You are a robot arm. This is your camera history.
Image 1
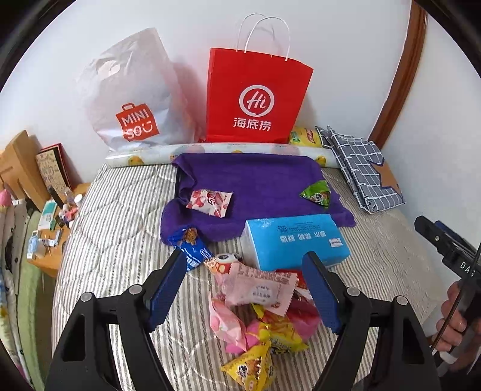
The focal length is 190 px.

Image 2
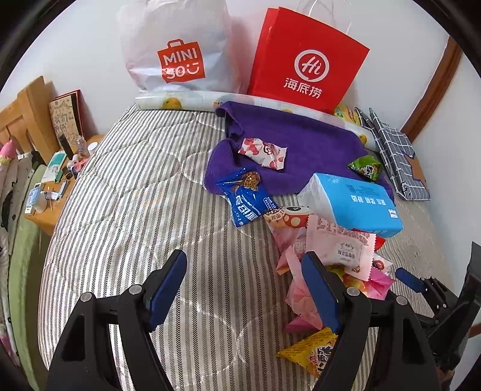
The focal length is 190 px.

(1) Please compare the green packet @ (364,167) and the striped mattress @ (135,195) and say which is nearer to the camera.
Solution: striped mattress
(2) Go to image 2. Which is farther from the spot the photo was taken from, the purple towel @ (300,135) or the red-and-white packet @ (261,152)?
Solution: purple towel
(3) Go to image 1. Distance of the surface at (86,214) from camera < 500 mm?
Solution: Yep.
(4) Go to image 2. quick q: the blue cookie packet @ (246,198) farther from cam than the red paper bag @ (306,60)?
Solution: Nope.
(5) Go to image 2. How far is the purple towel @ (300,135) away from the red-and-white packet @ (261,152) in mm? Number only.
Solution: 158
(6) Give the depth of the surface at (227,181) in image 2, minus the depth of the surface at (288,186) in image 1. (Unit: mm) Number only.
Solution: -204
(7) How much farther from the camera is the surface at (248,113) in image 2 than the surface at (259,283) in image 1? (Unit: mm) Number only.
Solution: 155
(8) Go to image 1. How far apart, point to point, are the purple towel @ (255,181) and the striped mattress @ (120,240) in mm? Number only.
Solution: 307
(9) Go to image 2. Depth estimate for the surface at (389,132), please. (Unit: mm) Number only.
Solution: 461
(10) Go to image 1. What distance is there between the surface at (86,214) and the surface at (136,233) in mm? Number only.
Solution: 141
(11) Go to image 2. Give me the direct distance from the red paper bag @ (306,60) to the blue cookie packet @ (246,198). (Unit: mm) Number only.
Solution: 355
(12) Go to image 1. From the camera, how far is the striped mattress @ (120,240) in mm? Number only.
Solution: 264
